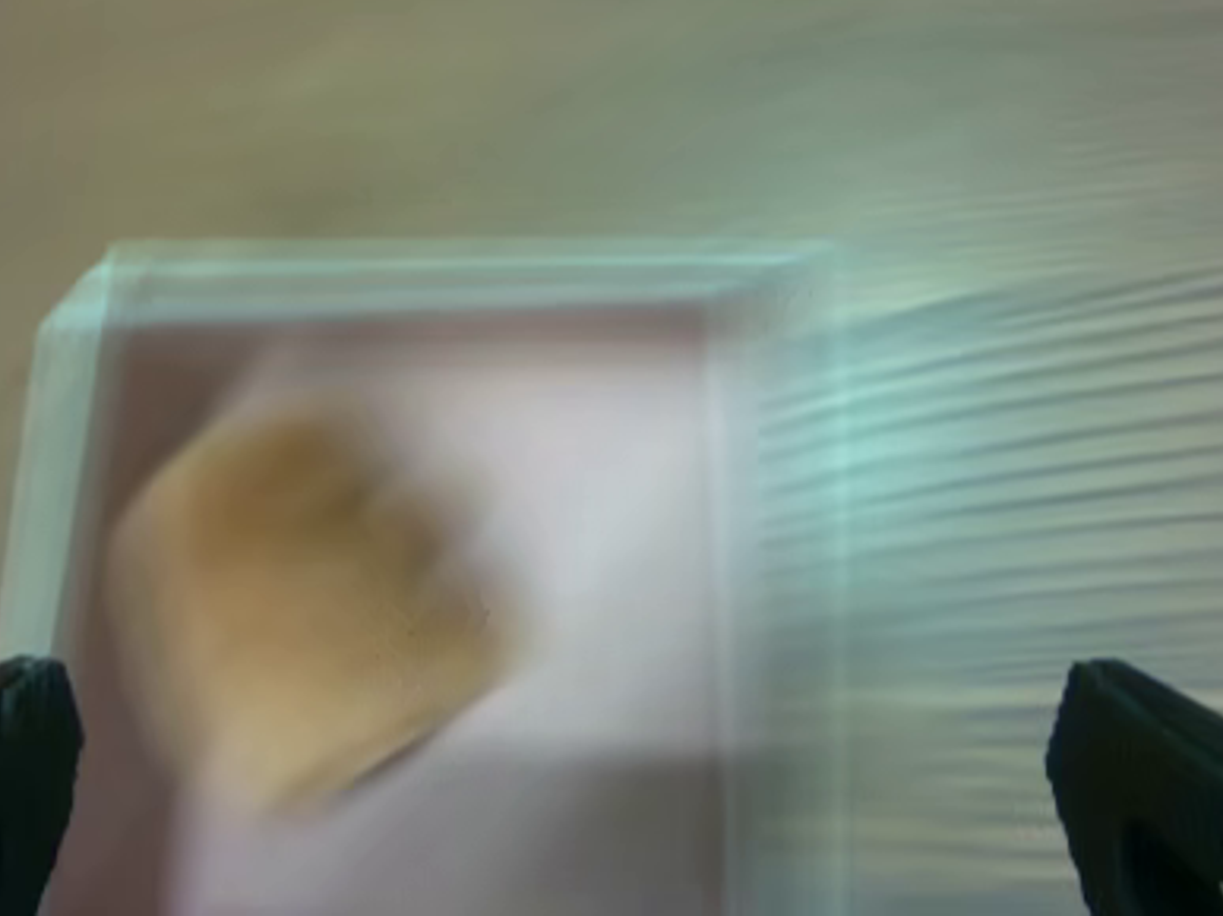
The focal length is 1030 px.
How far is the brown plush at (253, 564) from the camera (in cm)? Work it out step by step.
Real size: about 10.4 cm
Edge pixels: (182, 452), (381, 764)
Size in pixels = sqrt((381 - 182)^2 + (764 - 452)^2) = 370 px
Depth = focal length * real size / size in pixels = 1030 * 10.4 / 370 = 29.0 cm
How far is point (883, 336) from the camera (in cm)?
33.2
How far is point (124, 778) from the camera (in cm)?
31.2
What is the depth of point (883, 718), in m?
0.304
